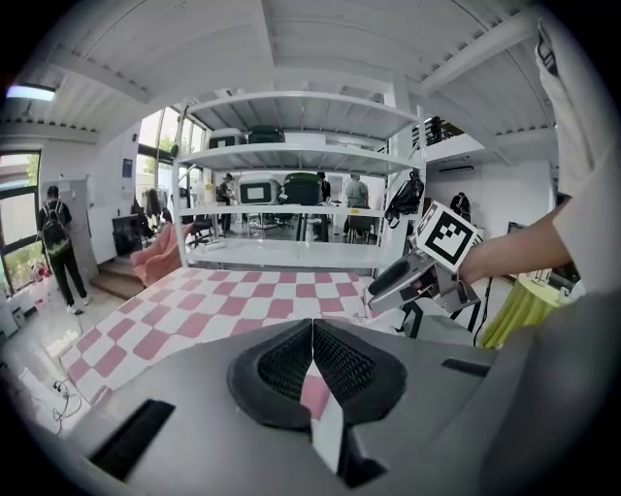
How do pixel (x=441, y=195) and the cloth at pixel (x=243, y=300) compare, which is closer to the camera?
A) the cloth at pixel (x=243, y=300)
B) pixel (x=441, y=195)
A) the cloth at pixel (x=243, y=300)
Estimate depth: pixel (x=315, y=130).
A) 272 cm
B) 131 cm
B) 131 cm
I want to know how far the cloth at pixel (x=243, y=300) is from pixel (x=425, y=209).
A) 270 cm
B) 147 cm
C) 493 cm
C) 493 cm
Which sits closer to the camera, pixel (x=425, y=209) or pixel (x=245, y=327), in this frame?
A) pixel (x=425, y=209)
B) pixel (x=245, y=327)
B) pixel (x=245, y=327)
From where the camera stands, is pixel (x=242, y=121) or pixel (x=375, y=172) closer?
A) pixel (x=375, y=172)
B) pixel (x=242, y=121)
B) pixel (x=242, y=121)
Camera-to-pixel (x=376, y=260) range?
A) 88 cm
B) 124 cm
B) 124 cm
